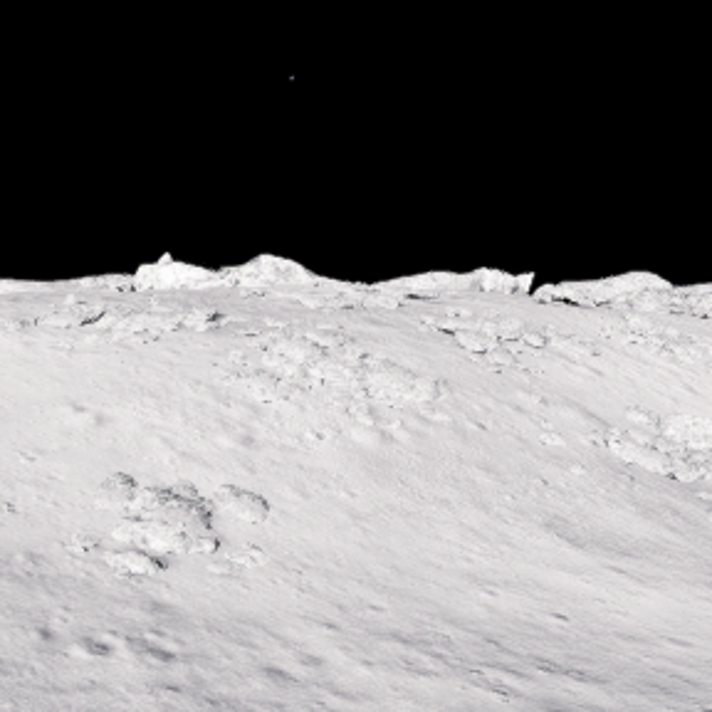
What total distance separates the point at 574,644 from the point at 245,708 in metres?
7.57

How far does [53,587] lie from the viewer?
15.1 meters

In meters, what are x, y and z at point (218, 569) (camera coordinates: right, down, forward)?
(-3.06, 4.78, 16.93)

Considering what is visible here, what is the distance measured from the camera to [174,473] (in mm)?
21580

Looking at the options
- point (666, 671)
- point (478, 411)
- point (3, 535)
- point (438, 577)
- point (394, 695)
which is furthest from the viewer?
point (478, 411)

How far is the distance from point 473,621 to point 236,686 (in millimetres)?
5971

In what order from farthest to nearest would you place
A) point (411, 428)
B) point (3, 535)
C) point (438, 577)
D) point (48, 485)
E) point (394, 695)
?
point (411, 428) → point (48, 485) → point (438, 577) → point (3, 535) → point (394, 695)

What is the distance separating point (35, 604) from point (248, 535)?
5831mm

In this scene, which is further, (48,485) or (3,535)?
(48,485)

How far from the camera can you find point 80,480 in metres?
20.3

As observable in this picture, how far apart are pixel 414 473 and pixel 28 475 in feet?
36.5

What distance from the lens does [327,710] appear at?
12.3 metres

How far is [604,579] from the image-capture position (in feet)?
64.2

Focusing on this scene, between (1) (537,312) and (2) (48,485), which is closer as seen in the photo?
(2) (48,485)

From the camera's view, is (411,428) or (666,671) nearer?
(666,671)

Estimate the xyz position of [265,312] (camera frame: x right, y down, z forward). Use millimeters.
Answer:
(-4366, -1811, 38301)

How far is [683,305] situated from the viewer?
5767 cm

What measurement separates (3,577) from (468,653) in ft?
31.5

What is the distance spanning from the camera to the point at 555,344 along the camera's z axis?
39.3 m

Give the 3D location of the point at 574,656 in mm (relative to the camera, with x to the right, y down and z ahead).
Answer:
(4395, 6059, 15596)

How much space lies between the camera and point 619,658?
51.5 ft

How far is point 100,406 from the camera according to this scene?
1001 inches

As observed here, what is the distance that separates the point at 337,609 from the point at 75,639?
5532 millimetres
